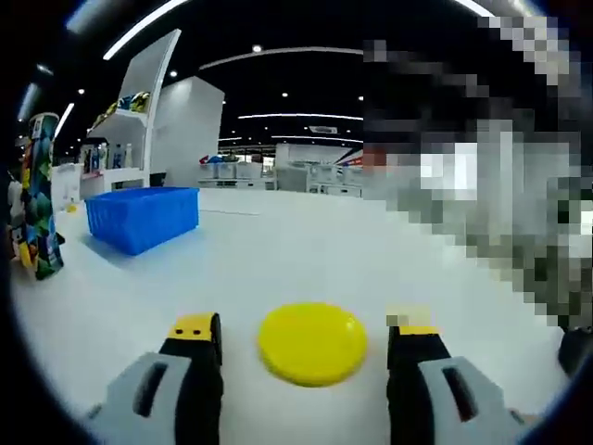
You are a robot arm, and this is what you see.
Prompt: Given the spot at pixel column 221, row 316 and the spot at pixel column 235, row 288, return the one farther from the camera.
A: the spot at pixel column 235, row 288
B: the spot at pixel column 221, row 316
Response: A

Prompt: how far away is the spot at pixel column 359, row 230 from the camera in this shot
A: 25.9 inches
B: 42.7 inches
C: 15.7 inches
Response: C

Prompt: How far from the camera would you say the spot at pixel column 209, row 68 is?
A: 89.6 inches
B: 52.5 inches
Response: A

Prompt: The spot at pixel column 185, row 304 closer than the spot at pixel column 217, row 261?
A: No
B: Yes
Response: B

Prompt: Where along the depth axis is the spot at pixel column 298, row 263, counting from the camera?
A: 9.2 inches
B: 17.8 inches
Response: A

